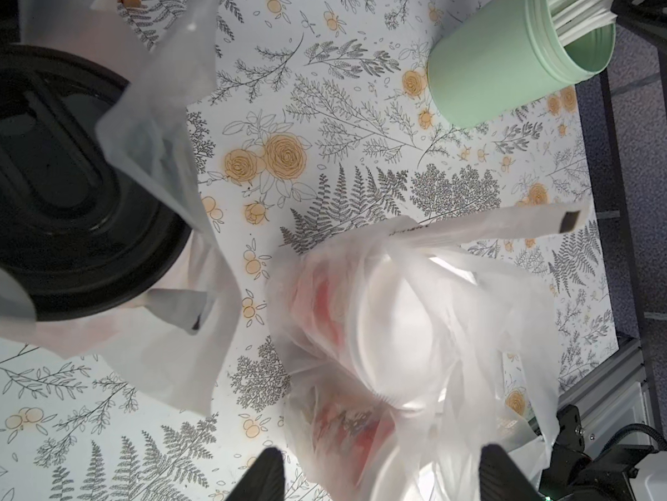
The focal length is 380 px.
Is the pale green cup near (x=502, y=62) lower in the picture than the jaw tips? no
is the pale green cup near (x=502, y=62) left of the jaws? no
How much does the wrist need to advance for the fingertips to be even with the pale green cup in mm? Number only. 316
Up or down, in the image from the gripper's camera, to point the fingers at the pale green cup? up
